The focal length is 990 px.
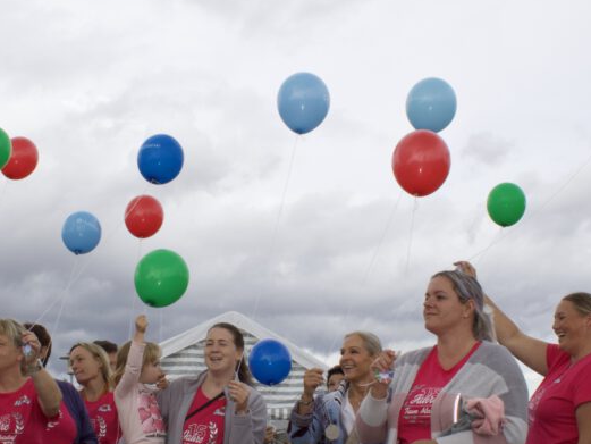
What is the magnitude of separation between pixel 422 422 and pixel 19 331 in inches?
92.0

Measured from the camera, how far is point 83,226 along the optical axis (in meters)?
8.50

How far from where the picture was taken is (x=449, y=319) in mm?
4086

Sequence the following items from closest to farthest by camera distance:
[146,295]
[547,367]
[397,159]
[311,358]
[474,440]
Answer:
[474,440]
[547,367]
[146,295]
[397,159]
[311,358]

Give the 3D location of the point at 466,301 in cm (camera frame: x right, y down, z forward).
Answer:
(71, 33, 414)

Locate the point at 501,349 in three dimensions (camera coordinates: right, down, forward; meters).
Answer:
(0.82, 0.51, 3.98)

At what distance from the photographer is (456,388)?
392cm

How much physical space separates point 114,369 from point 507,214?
394 cm

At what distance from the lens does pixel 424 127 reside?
8.68 m

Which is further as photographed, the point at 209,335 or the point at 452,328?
the point at 209,335

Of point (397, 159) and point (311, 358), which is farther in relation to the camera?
point (311, 358)

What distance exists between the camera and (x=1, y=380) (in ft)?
16.9

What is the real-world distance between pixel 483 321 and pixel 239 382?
1.49 meters

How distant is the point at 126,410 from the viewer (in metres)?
5.09

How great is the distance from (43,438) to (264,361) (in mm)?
1715

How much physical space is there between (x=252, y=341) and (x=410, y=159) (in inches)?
343

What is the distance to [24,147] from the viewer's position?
341 inches

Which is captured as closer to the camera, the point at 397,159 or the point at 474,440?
the point at 474,440

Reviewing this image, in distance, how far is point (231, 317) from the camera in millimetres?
15265

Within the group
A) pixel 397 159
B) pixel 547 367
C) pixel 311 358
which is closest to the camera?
pixel 547 367

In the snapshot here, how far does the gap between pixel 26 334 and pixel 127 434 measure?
77cm

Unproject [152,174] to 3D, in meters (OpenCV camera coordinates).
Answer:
(-1.15, -0.38, 7.95)

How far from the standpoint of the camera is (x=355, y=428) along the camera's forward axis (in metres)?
4.26
